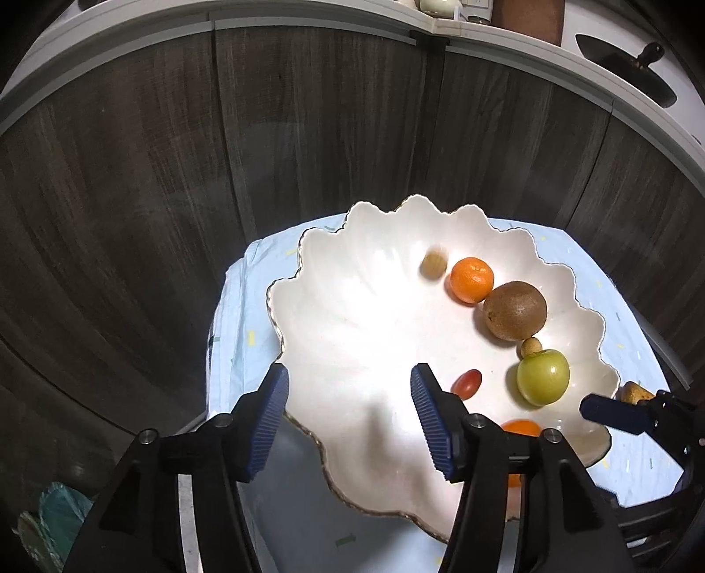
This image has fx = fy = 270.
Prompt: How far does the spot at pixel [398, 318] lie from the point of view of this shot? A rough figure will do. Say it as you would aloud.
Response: Two hundred thirty-eight millimetres.

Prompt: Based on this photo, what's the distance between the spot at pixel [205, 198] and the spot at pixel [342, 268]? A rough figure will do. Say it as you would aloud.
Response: Two hundred twelve millimetres.

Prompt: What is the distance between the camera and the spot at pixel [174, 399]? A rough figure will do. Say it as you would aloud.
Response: Four hundred twenty-six millimetres.

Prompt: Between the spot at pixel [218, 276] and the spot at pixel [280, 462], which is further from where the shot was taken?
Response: The spot at pixel [218, 276].

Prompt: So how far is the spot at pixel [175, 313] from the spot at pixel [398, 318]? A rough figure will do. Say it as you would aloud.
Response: Three hundred twenty-one millimetres.

